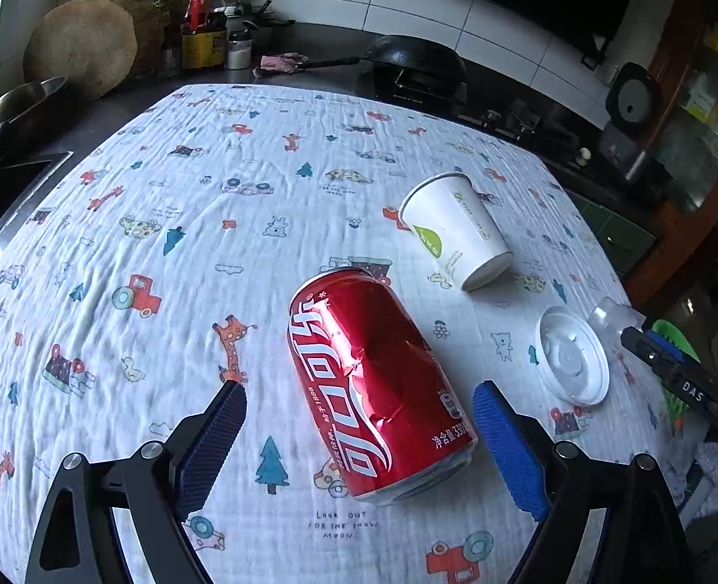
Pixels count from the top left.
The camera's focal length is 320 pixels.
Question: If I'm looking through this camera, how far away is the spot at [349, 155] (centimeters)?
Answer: It's roughly 36.1 centimeters from the lens.

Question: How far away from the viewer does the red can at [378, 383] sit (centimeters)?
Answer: About 12.4 centimeters from the camera.

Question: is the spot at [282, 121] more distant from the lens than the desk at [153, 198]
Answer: Yep

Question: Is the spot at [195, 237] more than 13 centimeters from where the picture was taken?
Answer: Yep

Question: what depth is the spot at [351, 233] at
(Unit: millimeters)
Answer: I'd estimate 271 millimeters.

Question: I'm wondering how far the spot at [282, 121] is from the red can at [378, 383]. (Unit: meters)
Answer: About 0.410 meters apart.

